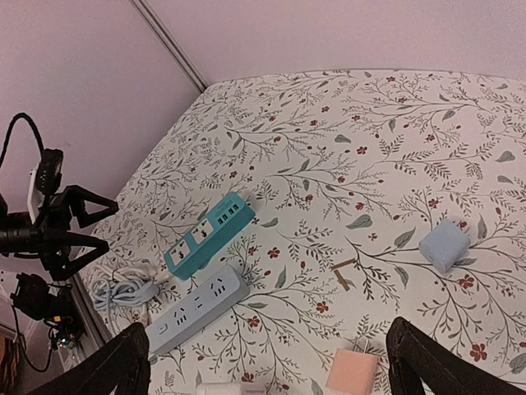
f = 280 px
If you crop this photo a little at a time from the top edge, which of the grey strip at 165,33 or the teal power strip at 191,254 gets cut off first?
the grey strip

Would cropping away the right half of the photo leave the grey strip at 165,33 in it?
yes

